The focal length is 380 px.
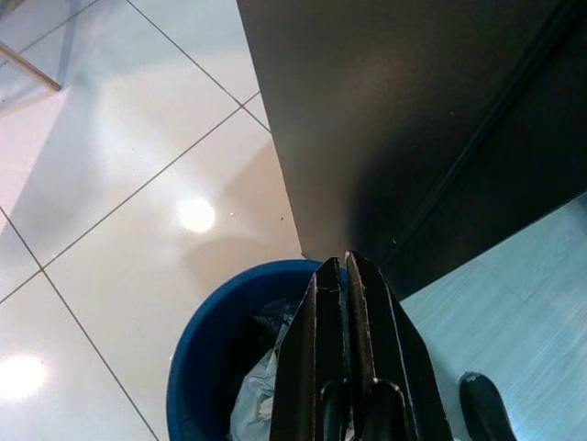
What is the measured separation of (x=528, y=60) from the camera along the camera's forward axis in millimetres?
100

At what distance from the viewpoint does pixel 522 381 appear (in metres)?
0.659

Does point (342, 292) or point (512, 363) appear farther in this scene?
point (512, 363)

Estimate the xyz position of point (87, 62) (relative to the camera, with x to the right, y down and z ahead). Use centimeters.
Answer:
(-54.0, -40.0, 95.5)

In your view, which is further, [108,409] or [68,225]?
[68,225]

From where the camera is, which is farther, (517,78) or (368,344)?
(517,78)

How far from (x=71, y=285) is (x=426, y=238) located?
2.601ft

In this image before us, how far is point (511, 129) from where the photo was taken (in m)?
0.124

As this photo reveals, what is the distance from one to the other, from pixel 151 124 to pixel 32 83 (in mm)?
362

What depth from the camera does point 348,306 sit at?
0.081 meters

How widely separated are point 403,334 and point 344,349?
13 mm

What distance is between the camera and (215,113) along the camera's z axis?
2.883ft

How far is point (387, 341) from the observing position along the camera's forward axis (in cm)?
7.2

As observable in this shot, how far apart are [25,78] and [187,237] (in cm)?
64.0

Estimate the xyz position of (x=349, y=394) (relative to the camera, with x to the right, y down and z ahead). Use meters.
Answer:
(0.009, 0.032, 0.068)

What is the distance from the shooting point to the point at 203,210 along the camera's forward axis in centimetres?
80.7

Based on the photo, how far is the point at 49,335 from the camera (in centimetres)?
74.1

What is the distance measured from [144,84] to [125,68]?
0.076 m

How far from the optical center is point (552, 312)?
693 mm

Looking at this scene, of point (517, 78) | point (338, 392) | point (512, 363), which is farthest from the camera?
point (512, 363)

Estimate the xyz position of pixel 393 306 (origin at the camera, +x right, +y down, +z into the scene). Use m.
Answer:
(0.021, 0.019, 0.083)

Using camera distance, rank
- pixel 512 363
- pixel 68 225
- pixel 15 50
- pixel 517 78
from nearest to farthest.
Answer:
pixel 517 78, pixel 512 363, pixel 68 225, pixel 15 50

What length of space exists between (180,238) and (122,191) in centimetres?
18.4
